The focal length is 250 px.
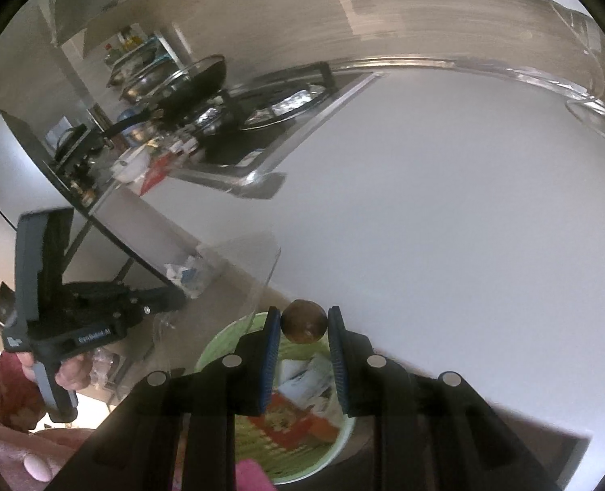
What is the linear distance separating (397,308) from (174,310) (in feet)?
0.599

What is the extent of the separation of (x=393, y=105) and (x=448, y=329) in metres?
0.347

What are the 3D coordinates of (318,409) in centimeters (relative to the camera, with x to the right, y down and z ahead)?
(3.3, 33.2, 42.4)

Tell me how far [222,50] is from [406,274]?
3.398ft

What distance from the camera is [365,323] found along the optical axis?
0.157 metres

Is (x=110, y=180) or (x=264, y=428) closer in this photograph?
(x=264, y=428)

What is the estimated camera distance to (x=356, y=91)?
416 millimetres

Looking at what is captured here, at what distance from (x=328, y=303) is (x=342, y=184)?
13.2 centimetres

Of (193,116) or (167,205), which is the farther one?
(193,116)

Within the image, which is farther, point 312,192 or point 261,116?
point 261,116

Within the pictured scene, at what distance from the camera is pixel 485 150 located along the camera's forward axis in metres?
0.206

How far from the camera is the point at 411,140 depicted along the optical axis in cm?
25.9

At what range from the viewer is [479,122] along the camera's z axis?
0.237 meters

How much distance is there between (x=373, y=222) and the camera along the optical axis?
20.6 cm

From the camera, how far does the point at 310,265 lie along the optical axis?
0.204 m

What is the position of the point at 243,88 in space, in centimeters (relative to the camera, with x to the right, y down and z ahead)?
(-23.5, -63.4, 84.3)

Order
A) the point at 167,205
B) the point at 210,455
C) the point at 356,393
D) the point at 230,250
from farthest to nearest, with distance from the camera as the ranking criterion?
the point at 167,205 > the point at 230,250 > the point at 356,393 > the point at 210,455

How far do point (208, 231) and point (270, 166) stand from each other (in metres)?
0.122

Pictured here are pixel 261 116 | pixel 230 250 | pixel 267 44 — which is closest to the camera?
pixel 230 250

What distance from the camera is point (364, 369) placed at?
0.233 ft

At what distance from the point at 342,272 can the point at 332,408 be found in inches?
14.79

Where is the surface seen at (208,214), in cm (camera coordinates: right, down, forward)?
(-12.8, -4.2, 32.0)

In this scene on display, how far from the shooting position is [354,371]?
2.78 inches
